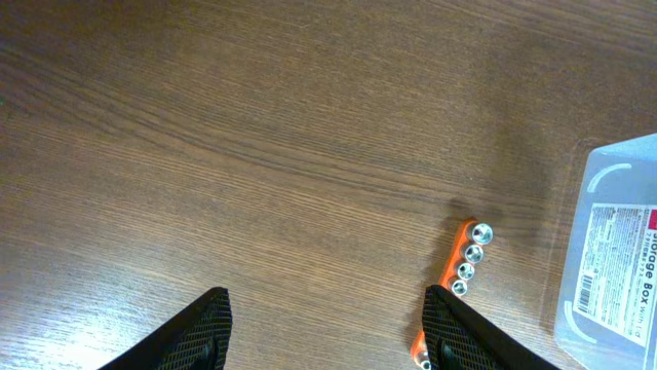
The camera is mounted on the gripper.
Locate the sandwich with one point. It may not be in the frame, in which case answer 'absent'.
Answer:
absent
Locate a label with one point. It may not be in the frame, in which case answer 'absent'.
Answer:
616,258
